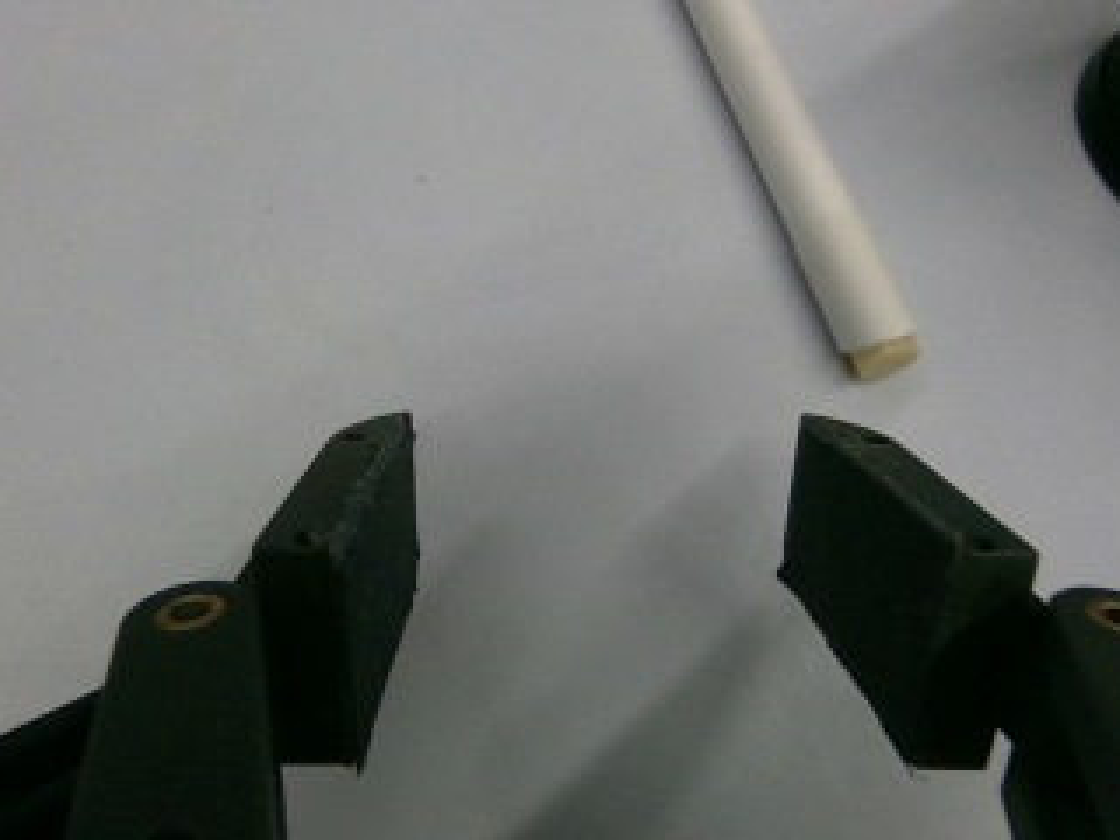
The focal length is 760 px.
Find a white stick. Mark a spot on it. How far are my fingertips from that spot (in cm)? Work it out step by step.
Where the fingertips would meet: at (604, 470), depth ≈ 11.4 cm
White stick: at (852, 278), depth ≈ 13.1 cm
Forward = object depth − fingertip depth = 13.1 − 11.4 = 1.7 cm
Right of the fingertips ≈ 4.5 cm
Down from the fingertips ≈ -3.2 cm
Distance = √(forward² + right² + down²) = √(1.7² + 4.5² + (-3.2)²) = 5.8 cm
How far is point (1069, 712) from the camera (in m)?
0.057
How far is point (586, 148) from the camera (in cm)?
15.7
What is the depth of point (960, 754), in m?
0.071
